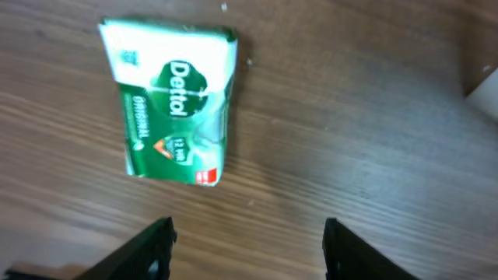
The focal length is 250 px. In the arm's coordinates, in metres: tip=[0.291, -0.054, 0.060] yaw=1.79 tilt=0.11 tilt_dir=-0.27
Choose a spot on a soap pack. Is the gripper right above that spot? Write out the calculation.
Soap pack: at (173, 117)
Spot straight below the gripper: (255, 131)
Error right in the picture ~ -0.038 m
Error up in the picture ~ 0.025 m
Picture right, in the arm's axes = (cos(yaw), sin(yaw)) = (cos(1.79), sin(1.79)) = (-0.217, 0.976)
Picture up, in the arm's axes = (-sin(yaw), cos(yaw)) = (-0.976, -0.217)
Move = error right * picture right + error up * picture up = -0.038 * (-0.217, 0.976) + 0.025 * (-0.976, -0.217) = (-0.016, -0.043) m
Goal = tip + move = (0.291, -0.054) + (-0.016, -0.043) = (0.275, -0.097) m
Length of the move = sqrt((-0.016)**2 + (-0.043)**2) = 0.046 m
Lined up (within 0.02 m)? 0.046 >= 0.02, so no
